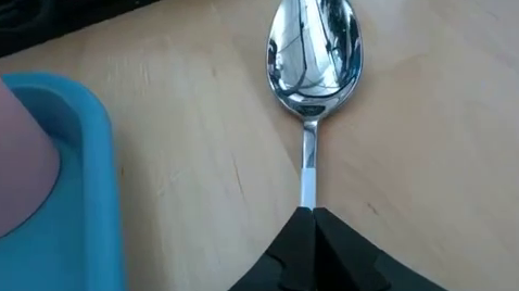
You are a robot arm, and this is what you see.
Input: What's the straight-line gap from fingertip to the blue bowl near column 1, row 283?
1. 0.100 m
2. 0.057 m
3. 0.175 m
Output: 1
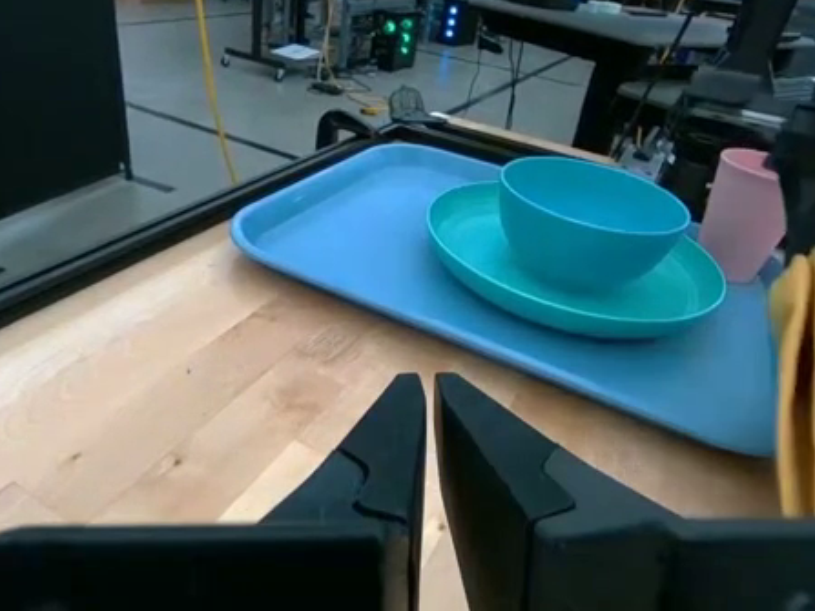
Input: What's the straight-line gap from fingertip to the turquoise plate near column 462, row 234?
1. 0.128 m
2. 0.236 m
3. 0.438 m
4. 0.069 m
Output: 3
